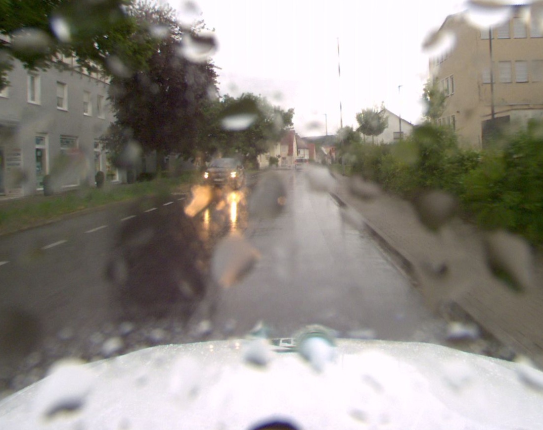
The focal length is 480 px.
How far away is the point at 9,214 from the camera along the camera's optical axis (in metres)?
12.2

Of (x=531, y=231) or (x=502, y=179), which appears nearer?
(x=531, y=231)

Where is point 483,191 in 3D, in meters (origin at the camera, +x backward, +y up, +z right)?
(-8.45, 0.42, 3.79)

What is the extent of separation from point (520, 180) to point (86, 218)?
406 inches

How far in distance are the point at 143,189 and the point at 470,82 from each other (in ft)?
89.3

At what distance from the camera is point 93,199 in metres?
15.9

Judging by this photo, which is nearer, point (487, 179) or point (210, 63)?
point (487, 179)

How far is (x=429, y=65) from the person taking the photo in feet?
150

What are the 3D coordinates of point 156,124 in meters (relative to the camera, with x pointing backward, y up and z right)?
(-24.41, 4.65, -5.86)

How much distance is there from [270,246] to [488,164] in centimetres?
469

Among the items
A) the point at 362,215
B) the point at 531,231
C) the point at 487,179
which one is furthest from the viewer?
the point at 362,215

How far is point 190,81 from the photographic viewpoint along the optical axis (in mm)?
23544

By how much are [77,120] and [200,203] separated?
1058 cm

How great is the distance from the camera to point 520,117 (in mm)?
7234

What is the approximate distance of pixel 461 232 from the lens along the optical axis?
8.60 meters

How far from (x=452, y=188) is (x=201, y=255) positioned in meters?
6.09

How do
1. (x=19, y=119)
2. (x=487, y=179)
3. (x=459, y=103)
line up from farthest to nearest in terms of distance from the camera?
(x=459, y=103)
(x=19, y=119)
(x=487, y=179)

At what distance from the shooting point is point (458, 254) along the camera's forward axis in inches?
266

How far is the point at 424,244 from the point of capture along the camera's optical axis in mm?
7559

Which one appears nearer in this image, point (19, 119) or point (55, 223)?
point (55, 223)

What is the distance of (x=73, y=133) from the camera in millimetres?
27849

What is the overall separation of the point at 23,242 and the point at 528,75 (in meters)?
36.2

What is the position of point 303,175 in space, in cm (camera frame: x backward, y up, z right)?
(-6430, 539, 444)
